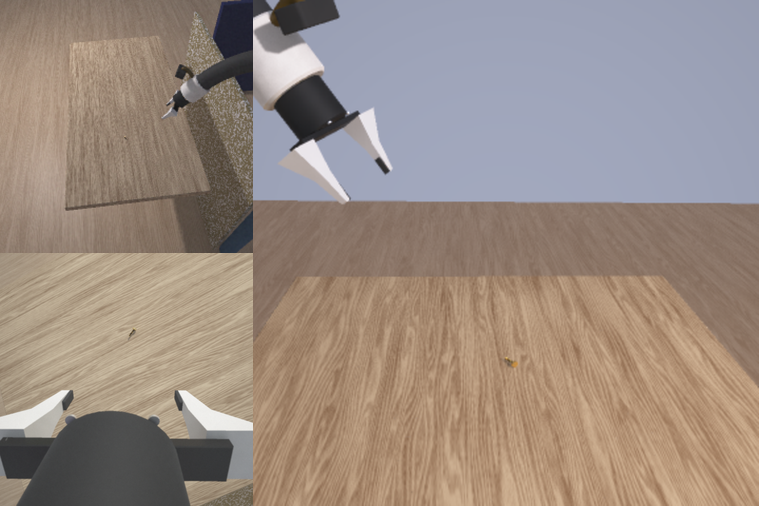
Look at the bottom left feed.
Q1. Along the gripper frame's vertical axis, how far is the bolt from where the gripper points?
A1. Up: 1.4 cm.

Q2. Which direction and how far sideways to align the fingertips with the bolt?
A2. Right: 0.4 cm.

